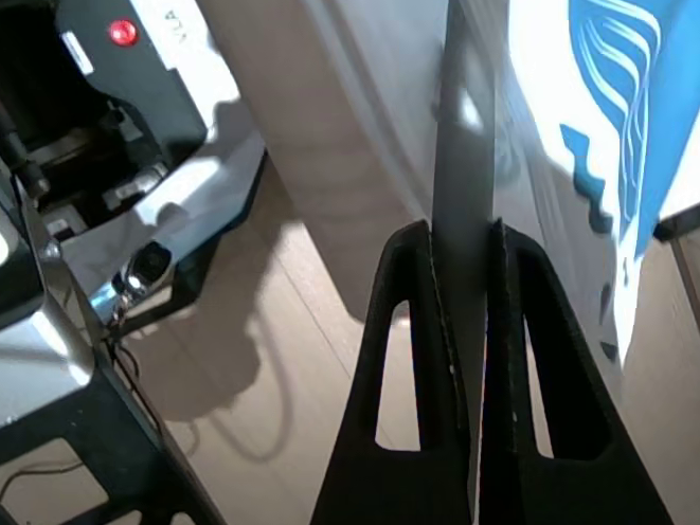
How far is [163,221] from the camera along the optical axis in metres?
0.805

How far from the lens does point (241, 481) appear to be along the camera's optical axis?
1.286 meters

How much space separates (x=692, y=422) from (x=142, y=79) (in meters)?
1.225

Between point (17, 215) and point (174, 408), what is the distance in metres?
0.855

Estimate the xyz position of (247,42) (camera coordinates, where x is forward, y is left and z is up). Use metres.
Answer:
(0.241, 0.035, 0.076)

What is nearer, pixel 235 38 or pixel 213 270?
pixel 235 38

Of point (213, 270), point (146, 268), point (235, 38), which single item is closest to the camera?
point (235, 38)

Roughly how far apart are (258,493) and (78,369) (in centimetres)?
94.2

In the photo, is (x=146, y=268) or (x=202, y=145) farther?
(x=202, y=145)

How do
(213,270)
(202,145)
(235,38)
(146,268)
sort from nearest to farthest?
(235,38), (146,268), (202,145), (213,270)

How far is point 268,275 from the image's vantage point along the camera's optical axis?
116.1 centimetres

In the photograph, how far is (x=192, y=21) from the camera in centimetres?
74.6

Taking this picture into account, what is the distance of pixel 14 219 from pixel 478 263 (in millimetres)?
380

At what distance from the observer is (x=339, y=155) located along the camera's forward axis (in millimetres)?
248

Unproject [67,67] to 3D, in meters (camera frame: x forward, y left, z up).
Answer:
(0.793, 0.315, 0.219)

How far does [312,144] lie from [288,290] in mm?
929

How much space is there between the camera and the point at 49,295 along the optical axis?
423mm

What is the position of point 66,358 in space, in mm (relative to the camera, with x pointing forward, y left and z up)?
(425, 169, -57)

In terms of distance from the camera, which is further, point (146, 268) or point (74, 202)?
point (74, 202)

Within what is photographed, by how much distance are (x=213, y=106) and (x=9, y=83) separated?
0.757 ft

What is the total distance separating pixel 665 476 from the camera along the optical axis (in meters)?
1.401

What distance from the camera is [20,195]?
1.466 feet

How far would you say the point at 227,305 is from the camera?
117.5cm
